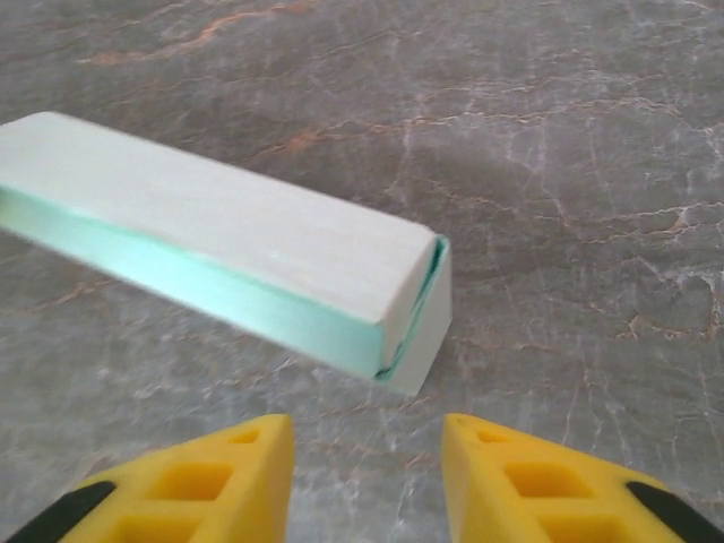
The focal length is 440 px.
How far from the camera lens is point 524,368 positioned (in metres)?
0.198

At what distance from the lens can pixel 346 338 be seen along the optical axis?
100mm

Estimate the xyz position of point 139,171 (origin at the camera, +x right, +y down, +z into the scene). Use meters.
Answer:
(-0.065, -0.028, 0.126)

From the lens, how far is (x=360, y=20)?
269 millimetres

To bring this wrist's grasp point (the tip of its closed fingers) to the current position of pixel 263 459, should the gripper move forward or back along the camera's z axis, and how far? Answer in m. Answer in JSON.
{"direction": "back", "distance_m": 0.022}

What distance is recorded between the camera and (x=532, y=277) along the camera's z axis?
0.208 metres

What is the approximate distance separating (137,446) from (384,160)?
19.5cm

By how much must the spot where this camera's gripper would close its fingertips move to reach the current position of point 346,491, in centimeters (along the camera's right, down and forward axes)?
(-0.9, 6.5, 10.4)

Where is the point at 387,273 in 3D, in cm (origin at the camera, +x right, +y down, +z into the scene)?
(0.5, 0.1, 10.3)

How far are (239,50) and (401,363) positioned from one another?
249 mm

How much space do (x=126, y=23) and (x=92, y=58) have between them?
3.4 centimetres

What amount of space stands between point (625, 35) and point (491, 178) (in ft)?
0.355

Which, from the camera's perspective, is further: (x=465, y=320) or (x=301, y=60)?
(x=301, y=60)

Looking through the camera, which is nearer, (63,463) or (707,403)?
(707,403)

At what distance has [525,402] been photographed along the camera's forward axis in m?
0.194

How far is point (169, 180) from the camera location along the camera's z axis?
0.123 m

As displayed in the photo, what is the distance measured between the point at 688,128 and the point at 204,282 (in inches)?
9.23

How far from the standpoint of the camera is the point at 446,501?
188 millimetres

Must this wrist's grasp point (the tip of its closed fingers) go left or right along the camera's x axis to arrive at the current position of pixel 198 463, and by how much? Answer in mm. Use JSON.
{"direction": "left", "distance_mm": 28}

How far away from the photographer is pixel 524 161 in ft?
0.737

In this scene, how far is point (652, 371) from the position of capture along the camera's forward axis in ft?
0.615

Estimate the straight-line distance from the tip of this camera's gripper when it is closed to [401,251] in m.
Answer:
0.043

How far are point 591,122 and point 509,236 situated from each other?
0.244 feet

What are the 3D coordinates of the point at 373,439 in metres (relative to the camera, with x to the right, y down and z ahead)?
(0.003, 0.078, 0.201)

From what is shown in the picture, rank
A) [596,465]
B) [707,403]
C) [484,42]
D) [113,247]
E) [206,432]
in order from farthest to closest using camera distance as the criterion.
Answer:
[484,42] > [206,432] > [707,403] > [113,247] > [596,465]

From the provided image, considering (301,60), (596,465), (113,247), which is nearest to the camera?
(596,465)
